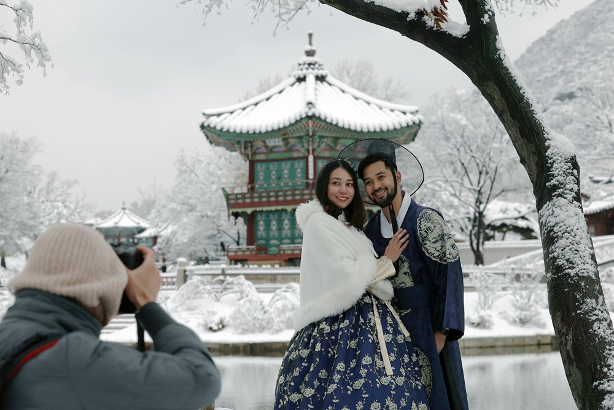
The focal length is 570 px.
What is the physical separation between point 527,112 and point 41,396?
3257mm

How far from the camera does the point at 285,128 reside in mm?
18516

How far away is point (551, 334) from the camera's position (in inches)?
414

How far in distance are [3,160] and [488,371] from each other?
917 inches

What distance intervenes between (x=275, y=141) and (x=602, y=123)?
12.1 meters

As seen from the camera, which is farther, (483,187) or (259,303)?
(483,187)

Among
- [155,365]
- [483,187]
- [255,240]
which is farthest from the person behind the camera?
[483,187]

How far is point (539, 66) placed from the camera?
2712 inches

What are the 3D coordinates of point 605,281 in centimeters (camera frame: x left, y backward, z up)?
(-740, -1411, -189)

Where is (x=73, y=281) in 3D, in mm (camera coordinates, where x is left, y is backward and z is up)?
(531, -1294, -174)

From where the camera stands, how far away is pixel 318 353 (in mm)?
3033

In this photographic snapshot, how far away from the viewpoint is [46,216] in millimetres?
31156

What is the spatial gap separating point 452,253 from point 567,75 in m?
63.1

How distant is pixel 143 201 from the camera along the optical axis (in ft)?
177

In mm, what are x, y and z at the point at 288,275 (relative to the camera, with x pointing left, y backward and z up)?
(484, -14711, -1824)

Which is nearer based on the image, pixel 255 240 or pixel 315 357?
pixel 315 357

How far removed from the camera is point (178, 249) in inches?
1085

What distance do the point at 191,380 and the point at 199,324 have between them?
9.86 m

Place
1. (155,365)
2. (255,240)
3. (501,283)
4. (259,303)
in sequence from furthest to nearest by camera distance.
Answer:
(255,240)
(501,283)
(259,303)
(155,365)

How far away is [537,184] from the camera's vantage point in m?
3.68

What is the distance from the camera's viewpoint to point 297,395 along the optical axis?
3033 mm

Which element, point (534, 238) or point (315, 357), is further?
point (534, 238)

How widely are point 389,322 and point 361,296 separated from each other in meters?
0.20
